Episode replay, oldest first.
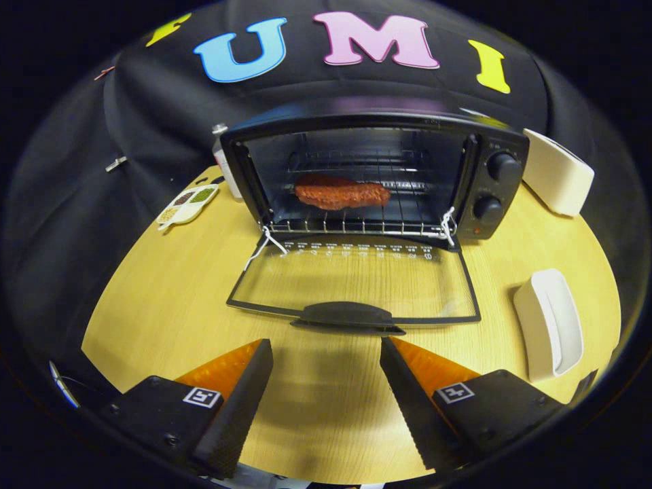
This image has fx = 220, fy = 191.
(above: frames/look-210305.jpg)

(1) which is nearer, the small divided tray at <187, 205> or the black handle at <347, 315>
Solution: black handle
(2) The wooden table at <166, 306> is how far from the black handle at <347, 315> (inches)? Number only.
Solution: 11.2
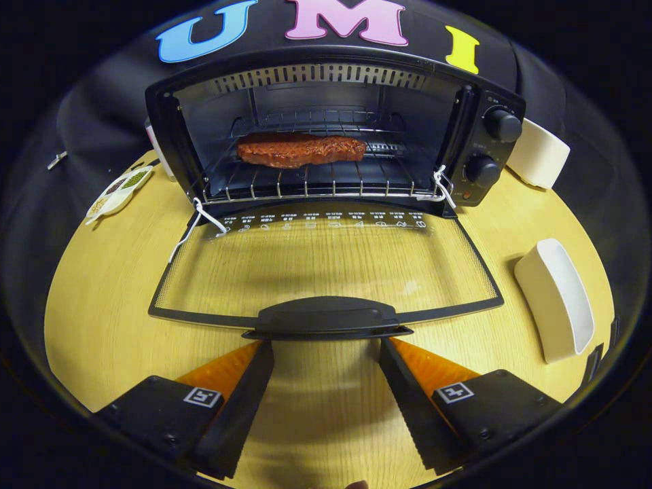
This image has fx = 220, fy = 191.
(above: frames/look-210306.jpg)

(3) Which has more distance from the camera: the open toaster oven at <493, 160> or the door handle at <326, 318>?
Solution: open toaster oven
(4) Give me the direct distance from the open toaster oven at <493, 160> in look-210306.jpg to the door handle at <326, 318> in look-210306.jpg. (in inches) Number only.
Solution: 9.0
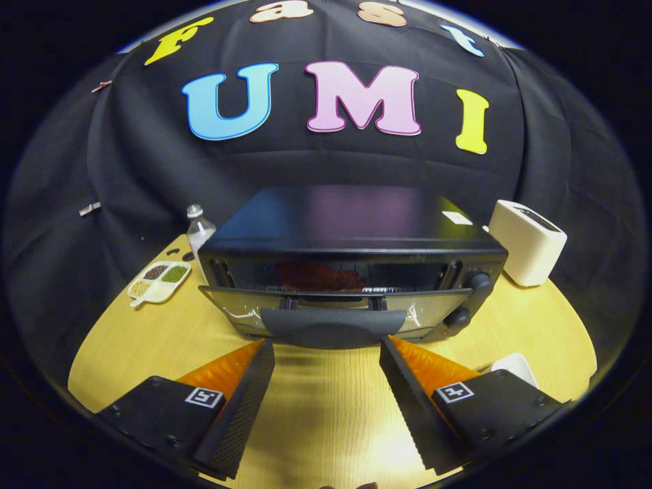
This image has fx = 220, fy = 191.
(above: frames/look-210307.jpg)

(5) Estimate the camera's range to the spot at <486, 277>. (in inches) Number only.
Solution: 7.5
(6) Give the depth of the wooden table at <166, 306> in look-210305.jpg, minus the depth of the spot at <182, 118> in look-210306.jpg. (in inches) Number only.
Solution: 5.6
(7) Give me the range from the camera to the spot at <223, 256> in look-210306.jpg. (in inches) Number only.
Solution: 7.9
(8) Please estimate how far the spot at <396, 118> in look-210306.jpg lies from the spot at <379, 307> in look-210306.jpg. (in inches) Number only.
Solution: 12.3
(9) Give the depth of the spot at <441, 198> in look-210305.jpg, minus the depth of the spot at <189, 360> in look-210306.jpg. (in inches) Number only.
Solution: 5.0
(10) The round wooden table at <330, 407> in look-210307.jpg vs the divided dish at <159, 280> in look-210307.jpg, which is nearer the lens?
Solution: round wooden table
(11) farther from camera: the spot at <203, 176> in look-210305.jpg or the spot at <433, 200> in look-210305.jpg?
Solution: spot at <203, 176> in look-210305.jpg
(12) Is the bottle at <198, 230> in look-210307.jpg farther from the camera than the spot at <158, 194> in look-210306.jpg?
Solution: yes
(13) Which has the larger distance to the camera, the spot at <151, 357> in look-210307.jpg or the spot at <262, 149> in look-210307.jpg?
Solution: spot at <262, 149> in look-210307.jpg
